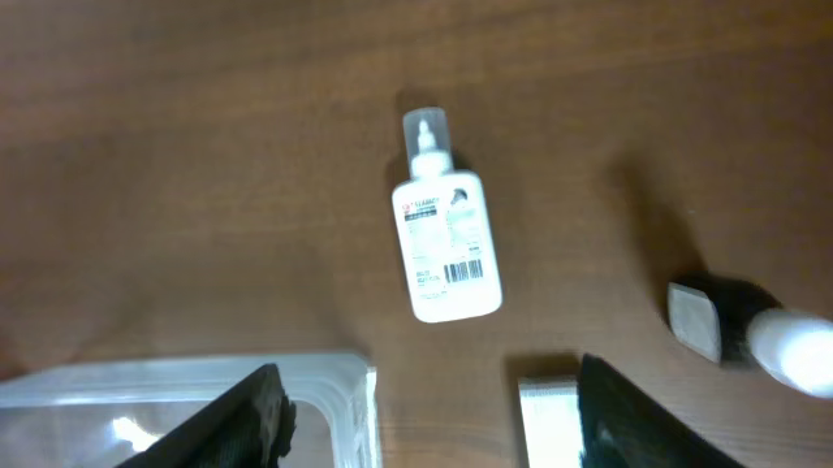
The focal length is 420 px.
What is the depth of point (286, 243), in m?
0.338
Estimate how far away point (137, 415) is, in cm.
36.4
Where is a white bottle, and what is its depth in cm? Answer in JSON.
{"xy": [440, 215], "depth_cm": 27.9}
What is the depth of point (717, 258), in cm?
28.5
